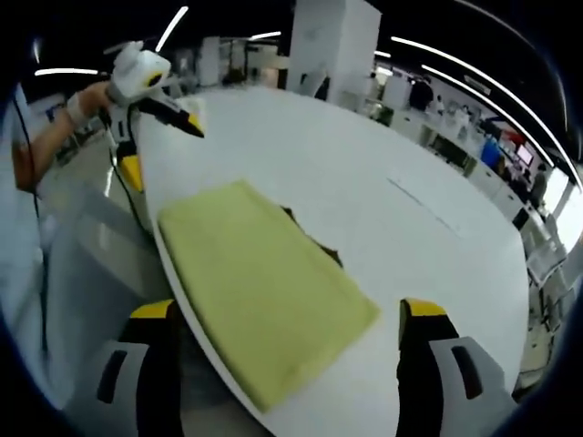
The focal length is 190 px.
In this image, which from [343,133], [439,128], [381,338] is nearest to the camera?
[381,338]

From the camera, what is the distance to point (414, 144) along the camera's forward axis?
0.830 meters

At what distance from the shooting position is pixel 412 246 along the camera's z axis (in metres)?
0.329

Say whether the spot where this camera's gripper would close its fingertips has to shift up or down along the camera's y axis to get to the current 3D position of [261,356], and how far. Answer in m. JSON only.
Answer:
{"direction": "down", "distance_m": 0.108}

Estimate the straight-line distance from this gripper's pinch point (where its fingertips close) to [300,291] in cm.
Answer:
13.3

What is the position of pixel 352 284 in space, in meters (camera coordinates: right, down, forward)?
(0.095, 0.098, 0.266)

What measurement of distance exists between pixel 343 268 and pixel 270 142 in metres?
0.456

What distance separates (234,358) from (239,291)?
0.093m

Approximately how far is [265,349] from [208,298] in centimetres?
10.2

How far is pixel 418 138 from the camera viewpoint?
1790mm

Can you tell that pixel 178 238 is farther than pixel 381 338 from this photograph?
Yes

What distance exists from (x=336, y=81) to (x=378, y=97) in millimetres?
645

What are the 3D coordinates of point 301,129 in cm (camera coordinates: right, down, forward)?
(5.3, -34.6, 69.3)

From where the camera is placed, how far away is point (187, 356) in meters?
0.171

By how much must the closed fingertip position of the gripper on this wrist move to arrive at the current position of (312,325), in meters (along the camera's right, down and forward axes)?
(0.020, 0.081, 0.092)

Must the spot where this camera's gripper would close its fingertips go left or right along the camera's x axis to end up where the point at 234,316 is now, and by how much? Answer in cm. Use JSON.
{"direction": "left", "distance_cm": 8.0}

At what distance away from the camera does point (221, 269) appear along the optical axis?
10.40 inches

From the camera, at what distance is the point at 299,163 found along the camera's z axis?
1.629ft

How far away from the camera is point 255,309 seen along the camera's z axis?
229mm

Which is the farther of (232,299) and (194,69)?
(194,69)

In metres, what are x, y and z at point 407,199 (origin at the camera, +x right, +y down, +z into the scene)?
(0.316, -0.051, 0.442)

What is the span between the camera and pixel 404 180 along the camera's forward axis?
511mm

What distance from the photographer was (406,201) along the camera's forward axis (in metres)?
0.434

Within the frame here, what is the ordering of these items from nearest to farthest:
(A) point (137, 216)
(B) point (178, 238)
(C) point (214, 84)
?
(B) point (178, 238) → (A) point (137, 216) → (C) point (214, 84)

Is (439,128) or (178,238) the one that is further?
(439,128)

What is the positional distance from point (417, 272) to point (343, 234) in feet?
0.529

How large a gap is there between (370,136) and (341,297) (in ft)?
2.495
